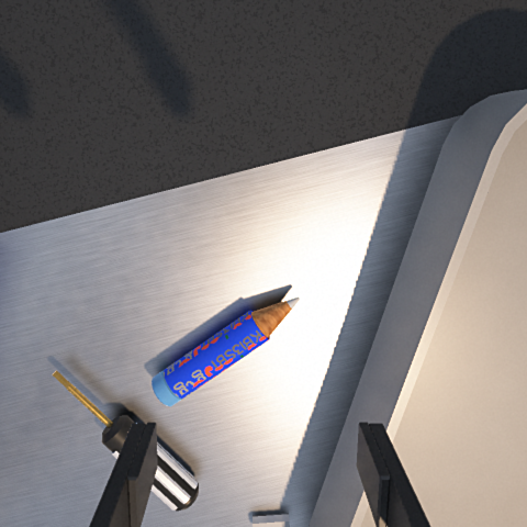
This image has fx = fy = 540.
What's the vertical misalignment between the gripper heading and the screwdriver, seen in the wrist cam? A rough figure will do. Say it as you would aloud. Nine centimetres down
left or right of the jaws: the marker Left
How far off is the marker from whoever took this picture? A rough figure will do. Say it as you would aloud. Twenty-seven centimetres
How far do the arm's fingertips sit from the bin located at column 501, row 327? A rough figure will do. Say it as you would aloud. Nineteen centimetres
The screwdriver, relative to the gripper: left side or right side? Left
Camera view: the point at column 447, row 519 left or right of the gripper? Right
